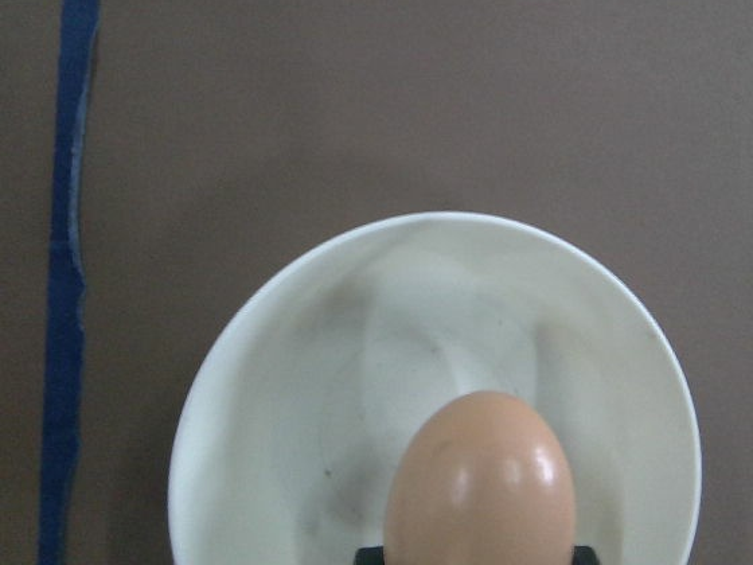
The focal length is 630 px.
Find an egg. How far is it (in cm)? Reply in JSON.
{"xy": [479, 484], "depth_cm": 14.2}
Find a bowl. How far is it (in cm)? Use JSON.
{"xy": [336, 363], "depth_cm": 17.6}
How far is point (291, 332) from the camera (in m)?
0.169
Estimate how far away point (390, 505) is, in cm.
15.3
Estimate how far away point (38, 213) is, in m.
0.171
